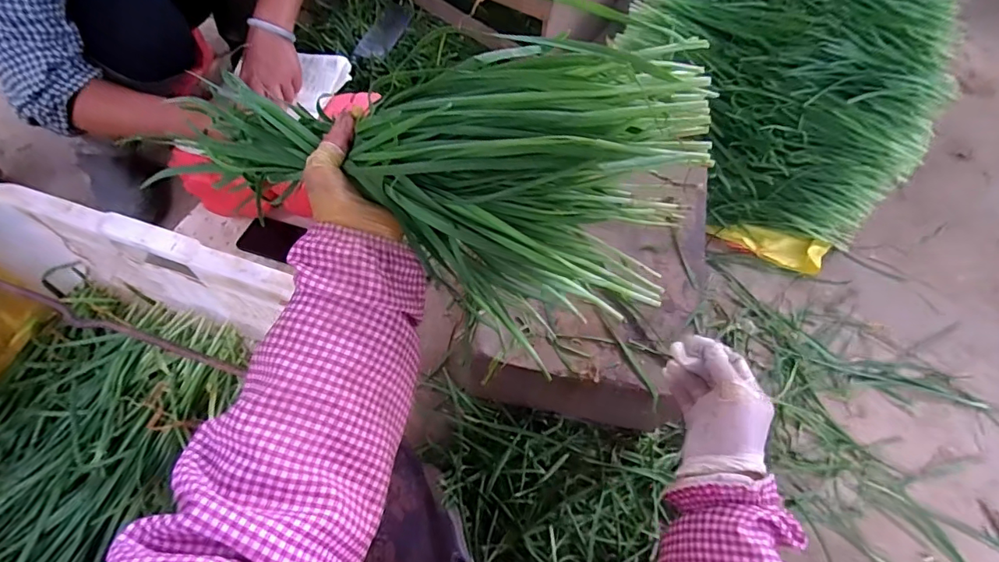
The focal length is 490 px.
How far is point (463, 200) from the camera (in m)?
0.337
